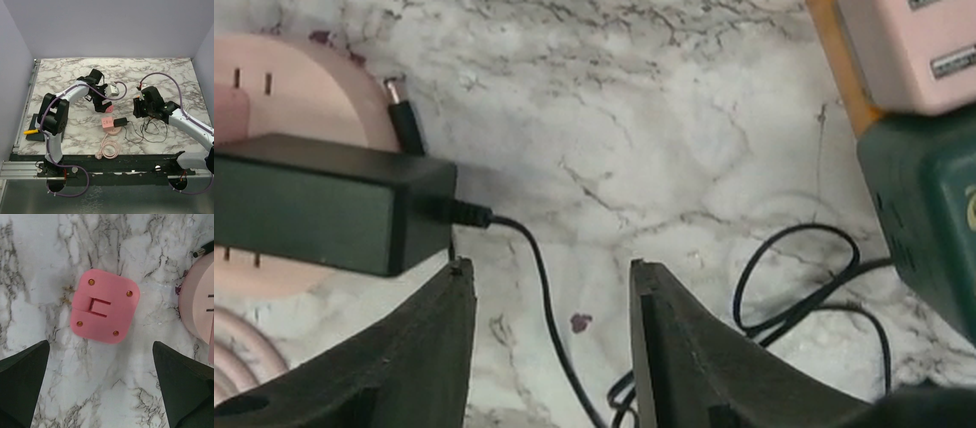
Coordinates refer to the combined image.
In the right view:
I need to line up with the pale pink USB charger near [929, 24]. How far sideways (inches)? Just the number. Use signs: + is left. -3.6
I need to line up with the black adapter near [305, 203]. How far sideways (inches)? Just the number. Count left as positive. 3.0
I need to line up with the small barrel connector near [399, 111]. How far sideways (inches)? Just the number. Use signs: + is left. 2.5
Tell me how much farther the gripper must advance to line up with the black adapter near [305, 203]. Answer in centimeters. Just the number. 4.4
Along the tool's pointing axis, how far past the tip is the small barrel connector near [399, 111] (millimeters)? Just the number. 109
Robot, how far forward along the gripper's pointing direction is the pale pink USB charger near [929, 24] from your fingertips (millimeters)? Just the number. 54
